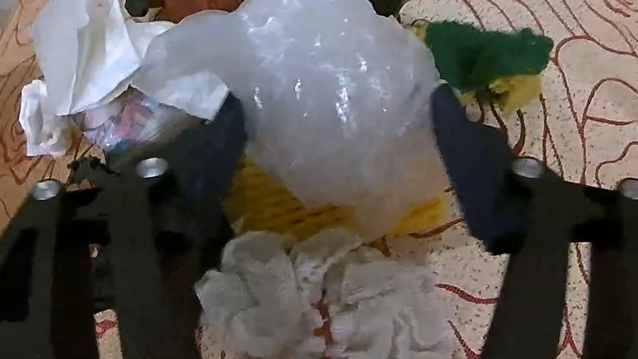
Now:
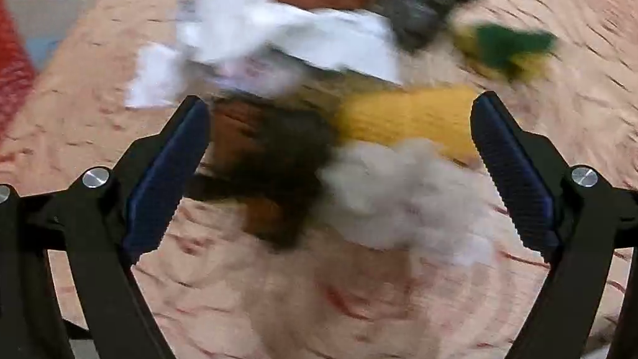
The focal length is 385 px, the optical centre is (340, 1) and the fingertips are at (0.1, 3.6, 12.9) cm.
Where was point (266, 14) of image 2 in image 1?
[126, 44]
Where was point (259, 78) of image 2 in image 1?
[134, 128]
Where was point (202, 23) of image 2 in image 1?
[47, 67]
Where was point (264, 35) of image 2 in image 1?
[123, 75]
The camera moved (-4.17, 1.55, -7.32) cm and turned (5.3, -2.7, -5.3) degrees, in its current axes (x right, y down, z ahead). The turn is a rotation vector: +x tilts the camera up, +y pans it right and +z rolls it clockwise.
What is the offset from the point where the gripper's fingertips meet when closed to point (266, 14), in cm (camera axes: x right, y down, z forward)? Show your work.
Same point in image 1: (126, 44)
Lens distortion: too large to triangulate
Estimated depth ≈ 21.0 cm
Right of the camera = (x − centre x) × depth / focal length = (266 − 340) × 21.0 / 385 = -4.0 cm
Down from the camera = (y − centre y) × depth / focal length = (14 − 1) × 21.0 / 385 = 0.7 cm
Offset = (right, down, depth) − fingertips = (-4.0, 0.7, 21.0) − (0.1, 3.6, 12.9) = (-4.1, -2.9, 8.1) cm
Between the fingers? no
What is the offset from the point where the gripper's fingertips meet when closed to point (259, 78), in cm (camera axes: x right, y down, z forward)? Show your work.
Same point in image 1: (134, 128)
Lens distortion: too large to triangulate
Estimated depth ≈ 21.8 cm
Right of the camera ≈ -4.8 cm
Down from the camera ≈ 4.5 cm
Offset = (right, down, depth) − fingertips = (-4.8, 4.5, 21.8) − (0.1, 3.6, 12.9) = (-4.9, 0.9, 8.9) cm
Between the fingers? no
